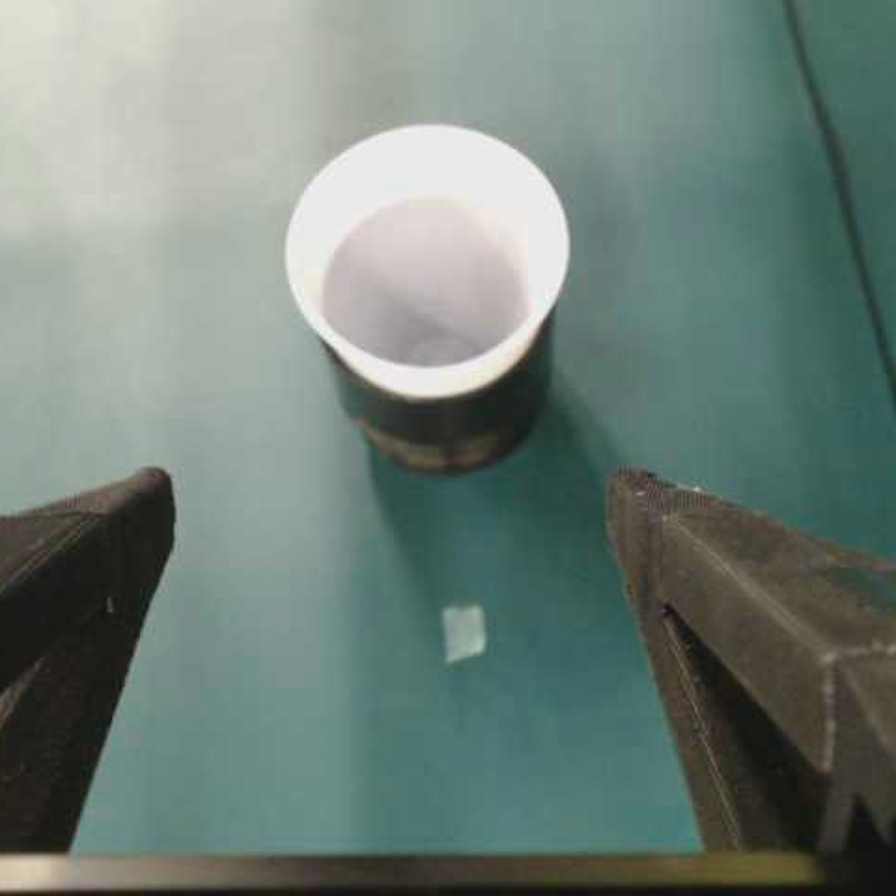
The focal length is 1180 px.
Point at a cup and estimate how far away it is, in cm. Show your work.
Pixel: (428, 251)
Opposite edges: (392, 458), (448, 126)
Apparent size = sqrt((448 - 392)^2 + (458 - 126)^2) = 337 px
Real size ≈ 10.5 cm
Distance = focal length * real size / apparent size = 1180 * 10.5 / 337 = 36.8 cm
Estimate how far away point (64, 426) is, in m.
0.41
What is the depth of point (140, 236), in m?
0.44
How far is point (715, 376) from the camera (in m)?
0.40
